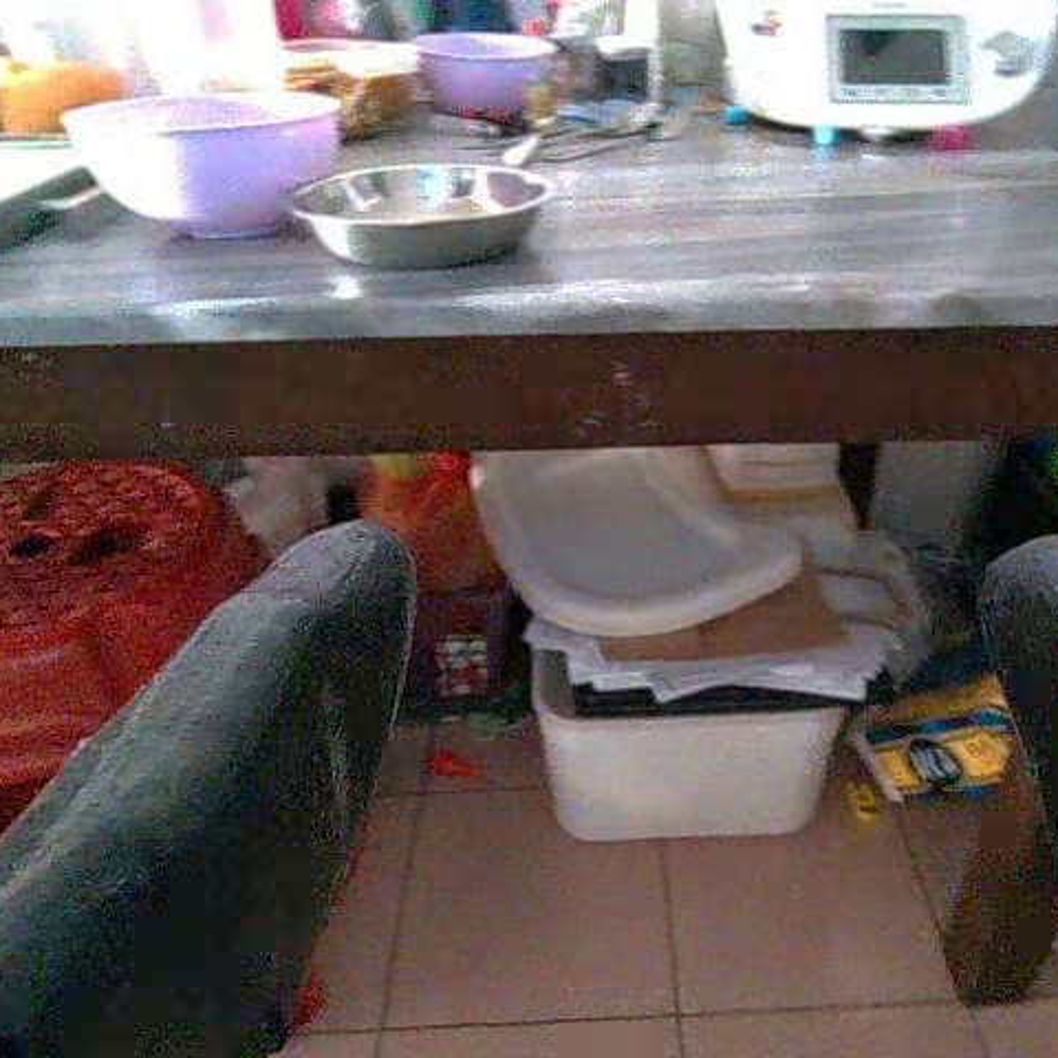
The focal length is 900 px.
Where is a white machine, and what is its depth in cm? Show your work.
Position in the image: (816, 65)
Edges: (730, 66), (1045, 66)
Span in the image = 1045 − 730 = 315 px
Actual span ≈ 26.8 cm
Distance from the camera = focal length × actual span ÷ span in the image = 900 × 26.8 ÷ 315 = 76.6 cm
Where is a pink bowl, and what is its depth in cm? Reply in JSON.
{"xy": [210, 166], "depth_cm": 47.0}
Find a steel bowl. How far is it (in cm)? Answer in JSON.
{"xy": [355, 230], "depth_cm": 44.4}
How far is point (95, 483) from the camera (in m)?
0.786
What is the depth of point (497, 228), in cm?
45.4
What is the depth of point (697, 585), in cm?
94.2
